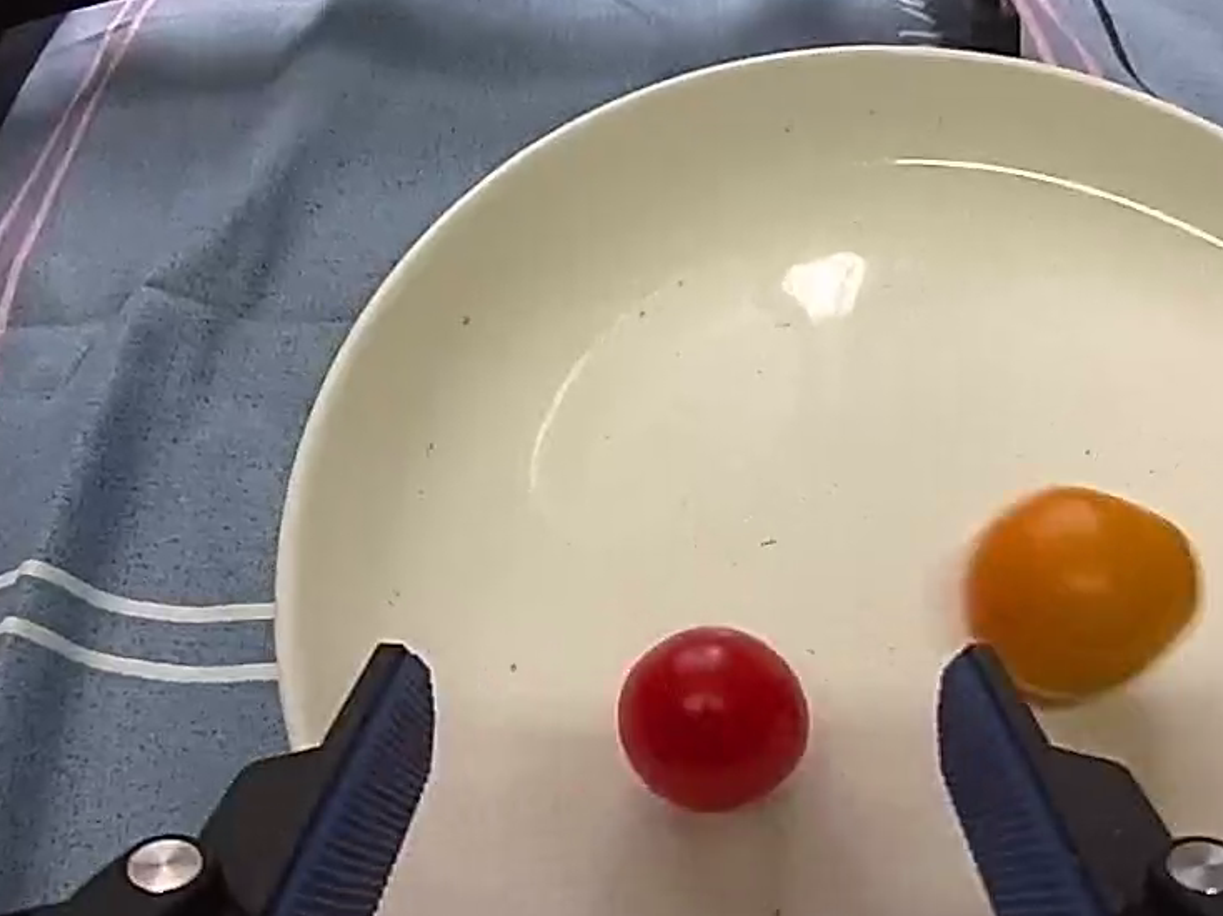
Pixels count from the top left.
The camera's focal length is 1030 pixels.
Operator: The red tomato at pixel (710, 711) stays put; if you carried the small orange fruit at pixel (1080, 583) there, would you move it right or left across the image?
Robot: left
Operator: If the robot picked up the small orange fruit at pixel (1080, 583), which horizontal direction would it need to carry it to reach the white plate at pixel (765, 328)?
Robot: left
Operator: The white plate at pixel (765, 328) stays put; to reach it, must the red tomato at pixel (710, 711) move farther from the camera or closer to it?
Robot: farther
Operator: Based on the photo, is the red tomato at pixel (710, 711) too wide to grip with fingers that open to 1 cm? True or false?
Robot: true
Operator: To get the red tomato at pixel (710, 711) onto the white plate at pixel (765, 328), is the required image direction down or up?
Robot: up
Operator: Compared to the white plate at pixel (765, 328), is the small orange fruit at pixel (1080, 583) down or up on screen?
Robot: down
